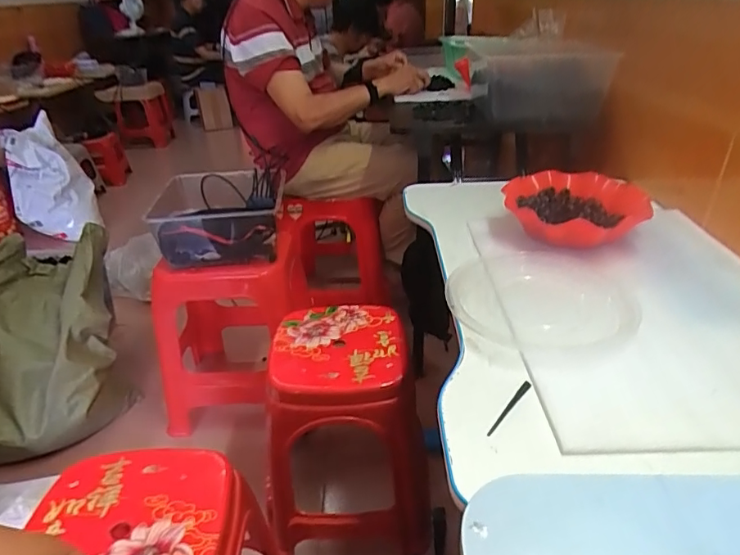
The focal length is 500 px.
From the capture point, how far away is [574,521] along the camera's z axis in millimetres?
337

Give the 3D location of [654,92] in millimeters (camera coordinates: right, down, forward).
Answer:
(520, -339, 919)

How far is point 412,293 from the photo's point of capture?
1488 mm

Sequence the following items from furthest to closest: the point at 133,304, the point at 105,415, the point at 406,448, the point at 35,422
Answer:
1. the point at 133,304
2. the point at 105,415
3. the point at 35,422
4. the point at 406,448

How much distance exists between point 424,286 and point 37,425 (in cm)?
105.4

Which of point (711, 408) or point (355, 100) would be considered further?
point (355, 100)

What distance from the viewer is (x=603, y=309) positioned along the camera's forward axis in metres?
0.608

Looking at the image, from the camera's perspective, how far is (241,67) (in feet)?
4.672

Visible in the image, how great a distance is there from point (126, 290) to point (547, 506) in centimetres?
202.6

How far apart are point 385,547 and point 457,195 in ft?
2.410

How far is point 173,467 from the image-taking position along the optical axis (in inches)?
28.83

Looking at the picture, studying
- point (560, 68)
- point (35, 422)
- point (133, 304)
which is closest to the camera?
point (560, 68)

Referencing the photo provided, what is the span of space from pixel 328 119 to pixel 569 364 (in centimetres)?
96.4

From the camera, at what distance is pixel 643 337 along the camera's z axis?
0.571 metres

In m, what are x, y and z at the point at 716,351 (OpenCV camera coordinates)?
(0.374, 0.080, 0.542)

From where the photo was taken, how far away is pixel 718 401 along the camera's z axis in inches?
19.54

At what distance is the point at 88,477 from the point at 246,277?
0.556m

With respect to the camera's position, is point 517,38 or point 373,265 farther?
point 373,265

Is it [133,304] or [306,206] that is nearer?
[306,206]

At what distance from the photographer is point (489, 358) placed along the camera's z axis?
58.7cm

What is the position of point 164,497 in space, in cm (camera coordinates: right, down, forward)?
(-28.5, 30.4, 69.6)

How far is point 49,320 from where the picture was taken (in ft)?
4.699

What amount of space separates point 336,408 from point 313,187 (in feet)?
2.643
